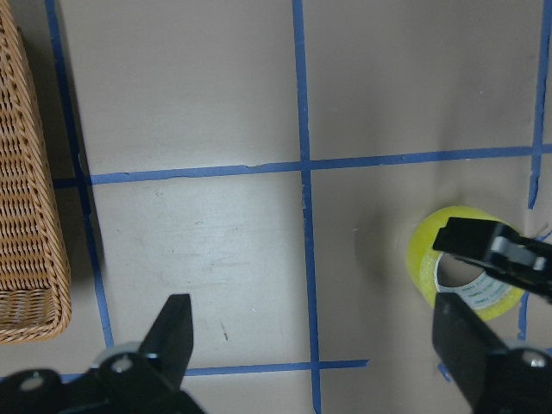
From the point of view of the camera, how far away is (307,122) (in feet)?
1.35

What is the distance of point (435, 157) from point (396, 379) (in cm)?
26.5

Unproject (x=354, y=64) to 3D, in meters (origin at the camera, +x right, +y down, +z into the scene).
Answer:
(0.071, -0.140, 0.400)

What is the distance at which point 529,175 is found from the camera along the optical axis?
16.64 inches

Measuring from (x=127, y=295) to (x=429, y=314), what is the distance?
34.5cm

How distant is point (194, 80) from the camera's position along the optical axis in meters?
0.41

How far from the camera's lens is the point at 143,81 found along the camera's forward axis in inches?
15.96

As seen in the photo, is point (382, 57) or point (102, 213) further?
point (102, 213)

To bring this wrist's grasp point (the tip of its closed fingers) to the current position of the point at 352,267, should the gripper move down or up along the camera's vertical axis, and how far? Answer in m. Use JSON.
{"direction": "down", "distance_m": 0.030}

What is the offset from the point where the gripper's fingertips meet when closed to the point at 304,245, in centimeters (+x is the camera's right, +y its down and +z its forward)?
(1.1, 0.5, 28.3)

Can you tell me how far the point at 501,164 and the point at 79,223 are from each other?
45.4 centimetres

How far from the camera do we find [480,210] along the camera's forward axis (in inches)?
17.01

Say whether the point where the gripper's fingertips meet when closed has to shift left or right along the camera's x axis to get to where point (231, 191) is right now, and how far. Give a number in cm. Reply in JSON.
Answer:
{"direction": "left", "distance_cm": 6.6}

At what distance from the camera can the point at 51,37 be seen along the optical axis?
1.300 ft

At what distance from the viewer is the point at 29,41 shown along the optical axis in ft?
1.30

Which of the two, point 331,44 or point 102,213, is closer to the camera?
point 331,44

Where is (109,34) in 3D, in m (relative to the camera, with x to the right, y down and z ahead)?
(-0.171, -0.168, 0.396)

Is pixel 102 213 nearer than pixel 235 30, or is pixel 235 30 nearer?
pixel 235 30

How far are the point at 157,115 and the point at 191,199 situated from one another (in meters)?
0.09

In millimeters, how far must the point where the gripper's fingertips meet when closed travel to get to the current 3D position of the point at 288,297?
304

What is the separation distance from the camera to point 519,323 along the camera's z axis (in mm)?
462

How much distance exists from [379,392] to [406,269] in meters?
0.16

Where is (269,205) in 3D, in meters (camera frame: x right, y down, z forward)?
(-0.015, 0.000, 0.433)

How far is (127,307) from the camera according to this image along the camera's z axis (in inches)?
18.15

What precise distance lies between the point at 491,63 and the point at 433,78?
5.8 cm
